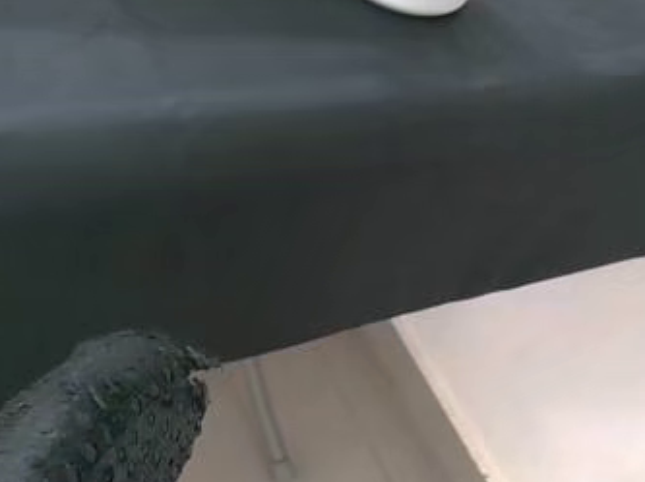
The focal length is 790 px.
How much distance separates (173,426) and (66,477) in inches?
1.01

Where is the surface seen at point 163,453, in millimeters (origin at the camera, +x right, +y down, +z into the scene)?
(-18, 24, 89)

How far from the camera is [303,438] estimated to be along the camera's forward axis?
0.85m

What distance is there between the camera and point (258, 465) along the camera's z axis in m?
0.82

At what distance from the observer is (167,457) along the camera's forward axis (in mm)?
90

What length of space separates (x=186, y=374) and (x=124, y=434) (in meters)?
0.02

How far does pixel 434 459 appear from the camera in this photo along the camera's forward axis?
2.847 feet

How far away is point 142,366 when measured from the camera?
0.09m

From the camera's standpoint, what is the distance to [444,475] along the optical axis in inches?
33.90

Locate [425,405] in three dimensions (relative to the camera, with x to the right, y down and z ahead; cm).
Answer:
(11.8, 19.3, 90.0)

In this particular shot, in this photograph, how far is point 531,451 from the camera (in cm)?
85.0

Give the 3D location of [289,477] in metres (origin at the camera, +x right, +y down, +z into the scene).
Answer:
(-0.035, 0.252, 0.824)

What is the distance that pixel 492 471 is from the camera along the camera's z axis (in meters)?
0.90

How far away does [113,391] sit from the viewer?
7.9cm
